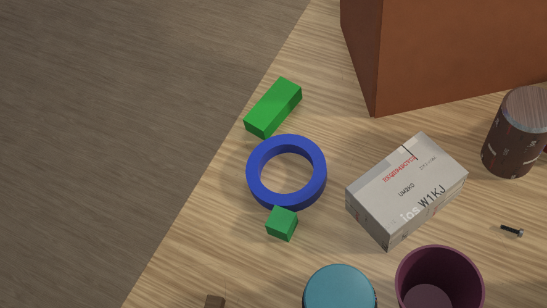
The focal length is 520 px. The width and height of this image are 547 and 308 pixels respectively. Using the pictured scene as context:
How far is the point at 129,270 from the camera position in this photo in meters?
1.356

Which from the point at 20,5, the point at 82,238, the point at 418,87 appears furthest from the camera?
the point at 20,5

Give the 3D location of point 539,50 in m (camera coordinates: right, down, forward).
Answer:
(0.348, -0.136, 0.685)

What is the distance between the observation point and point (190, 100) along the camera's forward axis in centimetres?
160.3

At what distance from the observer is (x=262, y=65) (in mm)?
1637

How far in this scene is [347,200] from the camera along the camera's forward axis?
0.664m

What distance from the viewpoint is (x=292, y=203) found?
0.682m

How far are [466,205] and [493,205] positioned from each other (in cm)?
3.3

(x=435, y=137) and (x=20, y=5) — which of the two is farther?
(x=20, y=5)

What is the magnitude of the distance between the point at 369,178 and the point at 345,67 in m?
0.236

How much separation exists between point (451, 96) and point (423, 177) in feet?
0.563

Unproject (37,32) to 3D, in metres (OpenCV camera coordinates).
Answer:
(-0.829, -0.426, 1.838)

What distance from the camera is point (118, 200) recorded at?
4.795ft

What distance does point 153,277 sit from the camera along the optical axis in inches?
26.83

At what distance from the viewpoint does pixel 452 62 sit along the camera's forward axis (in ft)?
2.218

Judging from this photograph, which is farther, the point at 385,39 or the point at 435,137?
the point at 435,137

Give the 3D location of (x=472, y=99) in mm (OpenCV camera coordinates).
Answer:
(286, -78, 754)

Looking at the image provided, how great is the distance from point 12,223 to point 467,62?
4.260ft

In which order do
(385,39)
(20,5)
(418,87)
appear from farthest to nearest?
(20,5) > (418,87) > (385,39)

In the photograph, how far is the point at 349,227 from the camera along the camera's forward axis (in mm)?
681

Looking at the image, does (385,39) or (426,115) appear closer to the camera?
(385,39)

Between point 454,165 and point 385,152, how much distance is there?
114 millimetres

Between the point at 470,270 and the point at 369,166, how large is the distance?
0.216 meters
